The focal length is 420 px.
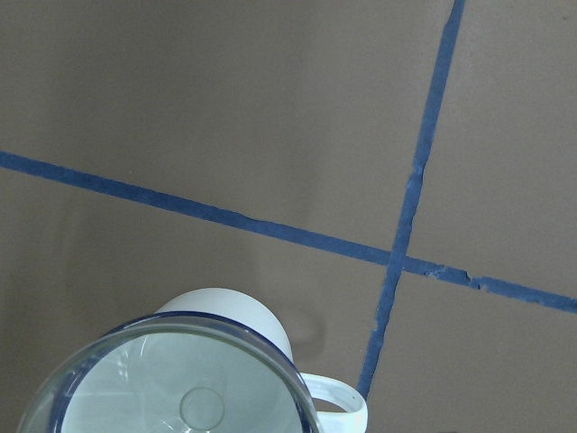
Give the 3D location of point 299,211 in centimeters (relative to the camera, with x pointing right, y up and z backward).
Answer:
(0.7, 0.5, -26.6)

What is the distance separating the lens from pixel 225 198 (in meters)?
0.26

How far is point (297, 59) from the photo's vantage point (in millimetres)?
265

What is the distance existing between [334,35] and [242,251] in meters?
0.15

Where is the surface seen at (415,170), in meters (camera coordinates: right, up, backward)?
(0.081, 0.031, -0.269)

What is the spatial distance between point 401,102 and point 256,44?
99 millimetres

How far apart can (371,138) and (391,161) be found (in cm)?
2.0

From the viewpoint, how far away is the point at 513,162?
27.2 cm

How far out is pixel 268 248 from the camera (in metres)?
0.27

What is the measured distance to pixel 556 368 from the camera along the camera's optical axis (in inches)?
10.81

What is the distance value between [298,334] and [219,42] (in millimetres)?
190

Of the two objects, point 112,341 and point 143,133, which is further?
point 143,133

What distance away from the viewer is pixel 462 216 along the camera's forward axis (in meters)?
0.27

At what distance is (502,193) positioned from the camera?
0.27m

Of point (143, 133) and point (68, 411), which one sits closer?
point (68, 411)

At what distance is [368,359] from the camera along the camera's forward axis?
269 mm

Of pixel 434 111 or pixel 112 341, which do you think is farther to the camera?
pixel 434 111

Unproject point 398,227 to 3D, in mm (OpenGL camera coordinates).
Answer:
(70, -6, -269)

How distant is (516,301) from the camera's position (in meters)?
0.27

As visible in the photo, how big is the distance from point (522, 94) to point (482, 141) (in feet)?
0.13

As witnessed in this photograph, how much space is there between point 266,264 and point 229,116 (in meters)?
0.10
